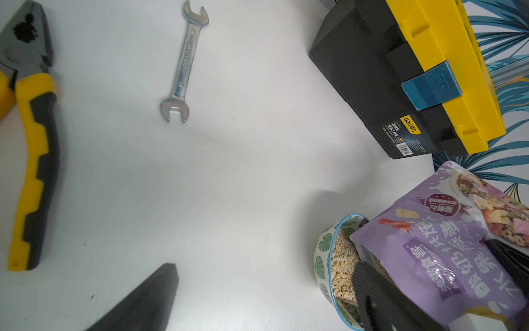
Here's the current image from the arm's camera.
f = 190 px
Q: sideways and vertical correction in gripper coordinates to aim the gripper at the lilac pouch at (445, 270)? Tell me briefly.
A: Move 19.2 cm to the right and 9.4 cm down.
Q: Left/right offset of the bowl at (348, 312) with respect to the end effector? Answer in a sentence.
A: The TCP must translate sideways to align with the bowl at (348, 312), by 9.8 cm to the right.
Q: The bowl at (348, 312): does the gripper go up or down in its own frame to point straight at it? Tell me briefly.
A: Shift down.
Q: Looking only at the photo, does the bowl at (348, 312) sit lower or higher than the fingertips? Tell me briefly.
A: In the photo, the bowl at (348, 312) appears lower than the fingertips.
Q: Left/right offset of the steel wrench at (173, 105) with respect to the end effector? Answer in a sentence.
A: The TCP must translate sideways to align with the steel wrench at (173, 105), by 9.2 cm to the left.
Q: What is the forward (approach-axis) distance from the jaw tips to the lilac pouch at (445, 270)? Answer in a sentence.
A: The forward offset of the lilac pouch at (445, 270) from the gripper's fingertips along the gripper's pointing direction is 6.5 cm.
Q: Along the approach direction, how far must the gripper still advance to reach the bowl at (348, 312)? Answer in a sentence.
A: The approach depth from the fingertips to the bowl at (348, 312) is about 5.8 cm.
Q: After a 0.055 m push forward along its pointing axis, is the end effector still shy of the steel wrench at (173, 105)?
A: yes
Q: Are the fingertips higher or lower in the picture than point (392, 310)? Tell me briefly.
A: In the picture, the fingertips appear higher than point (392, 310).
